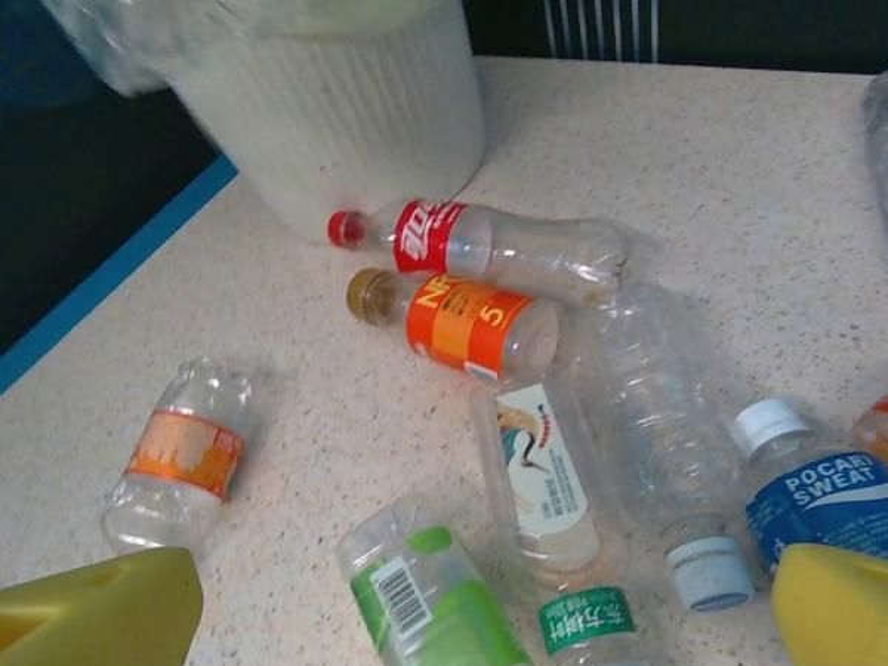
Q: Answer with one object name: which is closer to the gripper's fingertips, the lone small bottle at column 185, row 452 or the green-label bottle at column 431, row 623?
A: The green-label bottle.
Q: Gripper to the right of the red-label bottle at column 441, row 237?
A: Yes.
Q: Is the gripper to the left or right of the white-label bottle at column 540, row 466 in the image?
A: Left.
Q: With the camera as the reference point, is the blue Pocari Sweat bottle at column 822, row 505 closer or farther than the lone small bottle at column 185, row 452?
A: Closer.
